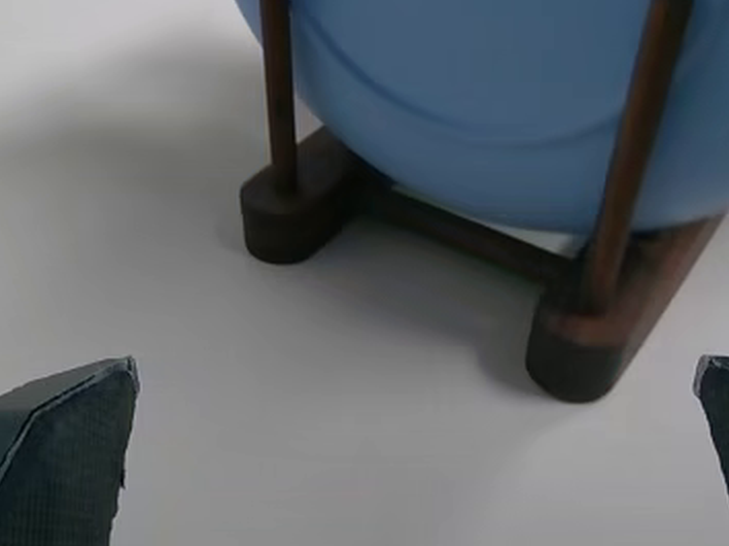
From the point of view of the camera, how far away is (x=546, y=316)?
196 millimetres

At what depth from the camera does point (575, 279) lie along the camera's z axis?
20.2 cm

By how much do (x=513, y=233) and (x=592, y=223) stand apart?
52 mm

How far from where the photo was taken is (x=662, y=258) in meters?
0.216

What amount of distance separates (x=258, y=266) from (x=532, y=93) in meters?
0.097

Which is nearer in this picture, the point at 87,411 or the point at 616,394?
the point at 87,411

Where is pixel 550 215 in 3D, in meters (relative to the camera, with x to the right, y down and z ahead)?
(0.046, -0.014, 0.203)

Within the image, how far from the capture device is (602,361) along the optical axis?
19.2 centimetres

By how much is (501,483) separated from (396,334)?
5.4cm

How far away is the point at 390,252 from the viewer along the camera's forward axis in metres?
0.245

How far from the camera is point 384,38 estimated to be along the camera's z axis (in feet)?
0.645

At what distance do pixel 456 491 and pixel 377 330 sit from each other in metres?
0.055

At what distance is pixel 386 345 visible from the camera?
0.703ft

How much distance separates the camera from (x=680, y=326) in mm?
222

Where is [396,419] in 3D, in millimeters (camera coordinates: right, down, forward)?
(8, 35, 194)

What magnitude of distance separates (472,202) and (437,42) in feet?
0.148

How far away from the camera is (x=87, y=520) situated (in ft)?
0.271

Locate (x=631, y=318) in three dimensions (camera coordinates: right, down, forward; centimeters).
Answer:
(6.4, 1.1, 19.7)

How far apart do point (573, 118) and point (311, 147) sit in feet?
0.323
